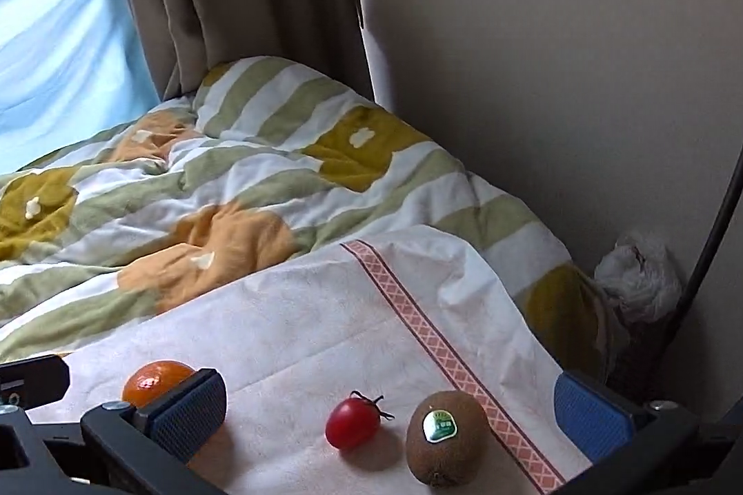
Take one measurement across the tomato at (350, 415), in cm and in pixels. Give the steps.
True size ≈ 3.1 cm
Endpoints: (338, 403), (373, 438)
Size in pixels = √((373 − 338)² + (438 − 403)²) = 49 px
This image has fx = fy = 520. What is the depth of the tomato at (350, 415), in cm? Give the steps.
Depth = focal length × true size ÷ size in pixels = 520 × 3.1 ÷ 49 = 32.9 cm
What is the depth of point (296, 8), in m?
1.295
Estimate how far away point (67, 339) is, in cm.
64.5
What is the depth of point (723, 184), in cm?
59.3
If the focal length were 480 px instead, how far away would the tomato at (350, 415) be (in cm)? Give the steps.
Depth = focal length × true size ÷ size in pixels = 480 × 3.1 ÷ 49 = 30.4 cm
